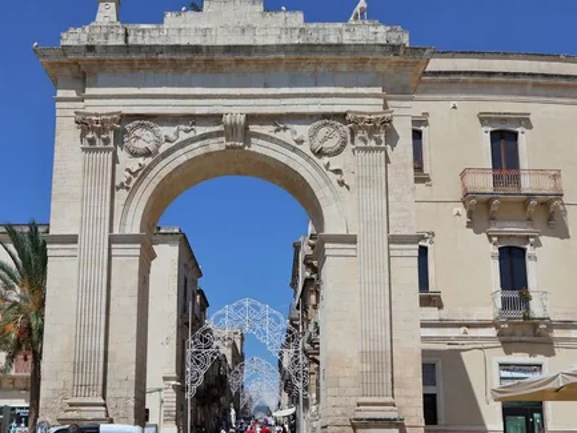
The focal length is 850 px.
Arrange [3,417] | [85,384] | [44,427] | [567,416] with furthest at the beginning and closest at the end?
1. [3,417]
2. [567,416]
3. [85,384]
4. [44,427]

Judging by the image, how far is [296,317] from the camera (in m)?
56.0

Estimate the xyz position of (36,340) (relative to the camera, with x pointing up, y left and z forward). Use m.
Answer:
(-4.41, 8.96, 29.81)

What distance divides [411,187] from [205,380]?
130ft

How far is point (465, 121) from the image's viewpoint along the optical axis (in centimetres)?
2871

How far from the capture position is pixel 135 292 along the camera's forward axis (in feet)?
66.5

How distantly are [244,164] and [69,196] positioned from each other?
4.49 metres

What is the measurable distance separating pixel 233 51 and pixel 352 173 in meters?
4.19

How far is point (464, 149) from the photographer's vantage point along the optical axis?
93.7 ft

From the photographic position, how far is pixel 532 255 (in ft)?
91.0

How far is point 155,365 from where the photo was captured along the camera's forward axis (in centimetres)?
4267

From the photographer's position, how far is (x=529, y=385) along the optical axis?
19.1m

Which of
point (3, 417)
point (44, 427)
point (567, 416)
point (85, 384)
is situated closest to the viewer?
point (44, 427)

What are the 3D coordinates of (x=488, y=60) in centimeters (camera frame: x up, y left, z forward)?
(532, -681, 2938)

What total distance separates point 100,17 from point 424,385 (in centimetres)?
1462

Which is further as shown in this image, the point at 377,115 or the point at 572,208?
the point at 572,208

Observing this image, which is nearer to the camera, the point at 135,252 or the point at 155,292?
the point at 135,252

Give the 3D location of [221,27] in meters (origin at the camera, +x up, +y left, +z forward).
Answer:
(4.75, 1.67, 21.34)

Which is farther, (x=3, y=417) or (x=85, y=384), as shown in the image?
(x=3, y=417)

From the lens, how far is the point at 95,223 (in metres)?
20.3

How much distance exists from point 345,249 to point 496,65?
12074 millimetres

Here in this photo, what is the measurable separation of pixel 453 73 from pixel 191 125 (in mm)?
11280

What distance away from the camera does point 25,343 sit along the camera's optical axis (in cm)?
3067
